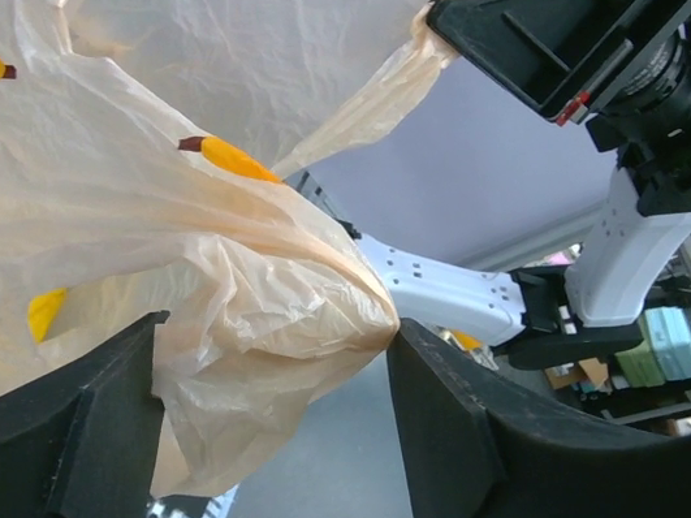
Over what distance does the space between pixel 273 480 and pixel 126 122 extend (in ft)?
1.471

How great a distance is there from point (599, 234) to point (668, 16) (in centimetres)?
25.7

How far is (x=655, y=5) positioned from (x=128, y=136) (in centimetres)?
26.3

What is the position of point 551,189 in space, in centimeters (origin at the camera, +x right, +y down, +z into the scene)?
(26.7, -9.2, 76.7)

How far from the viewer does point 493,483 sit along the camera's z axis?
7.5 centimetres

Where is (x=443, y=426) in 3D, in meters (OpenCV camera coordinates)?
(0.016, 0.029, 0.098)

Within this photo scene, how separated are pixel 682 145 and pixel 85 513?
409mm

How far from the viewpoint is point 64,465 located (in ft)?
0.242

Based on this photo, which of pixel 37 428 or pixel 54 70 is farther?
pixel 54 70

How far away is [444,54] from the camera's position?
272 millimetres

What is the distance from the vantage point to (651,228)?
45.5cm

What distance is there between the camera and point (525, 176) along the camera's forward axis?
763 mm

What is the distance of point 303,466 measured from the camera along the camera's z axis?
565 millimetres

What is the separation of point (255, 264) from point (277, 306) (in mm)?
11

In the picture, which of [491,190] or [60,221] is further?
[491,190]

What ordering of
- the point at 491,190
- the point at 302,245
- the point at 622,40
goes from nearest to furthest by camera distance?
the point at 302,245, the point at 622,40, the point at 491,190

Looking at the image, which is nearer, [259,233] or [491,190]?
[259,233]

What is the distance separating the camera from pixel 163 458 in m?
0.138

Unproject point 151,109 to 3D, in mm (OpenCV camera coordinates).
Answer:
(-53, -41, 148)

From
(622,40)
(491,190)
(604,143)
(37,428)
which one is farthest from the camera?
(491,190)

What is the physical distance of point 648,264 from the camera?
1.633ft

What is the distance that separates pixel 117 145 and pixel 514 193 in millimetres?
693

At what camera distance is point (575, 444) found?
0.063m
